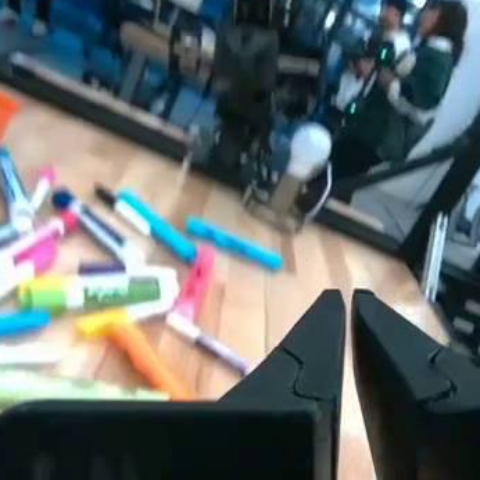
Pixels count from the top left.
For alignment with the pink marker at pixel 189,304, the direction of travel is left.
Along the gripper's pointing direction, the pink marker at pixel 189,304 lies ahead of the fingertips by 244 mm.
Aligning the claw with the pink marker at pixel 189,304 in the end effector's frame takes 113 mm to the left and 132 mm down.
